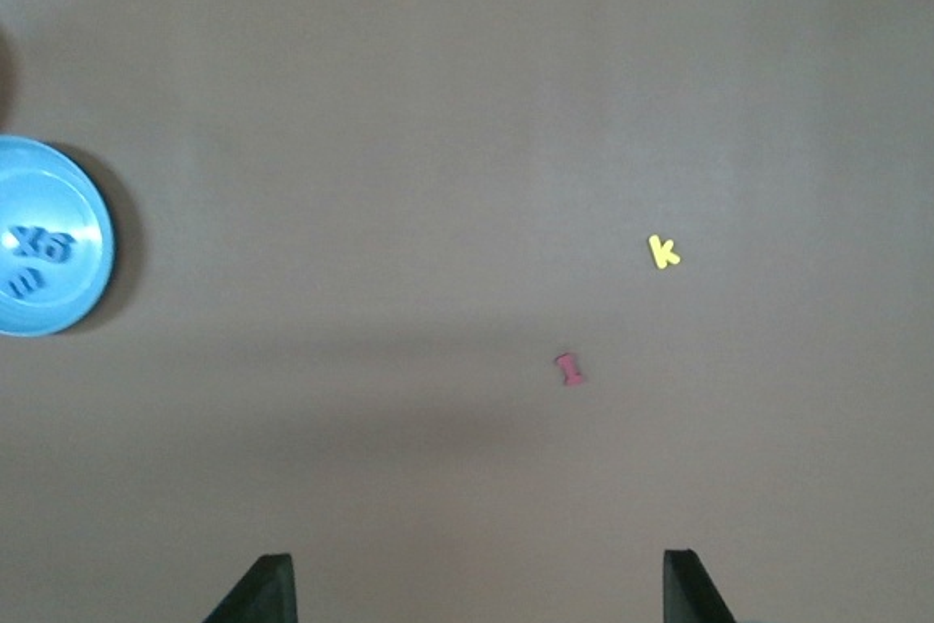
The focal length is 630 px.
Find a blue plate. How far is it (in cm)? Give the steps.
Pixel: (73, 288)
Edge pixels: (58, 149), (58, 332)
Size in pixels = 332 - 149 = 183 px
Actual size ~ 18.3 cm
Distance = focal length * actual size / size in pixels = 630 * 18.3 / 183 = 63.0 cm
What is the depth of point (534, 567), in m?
0.66
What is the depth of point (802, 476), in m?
0.64
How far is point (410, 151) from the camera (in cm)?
61.7
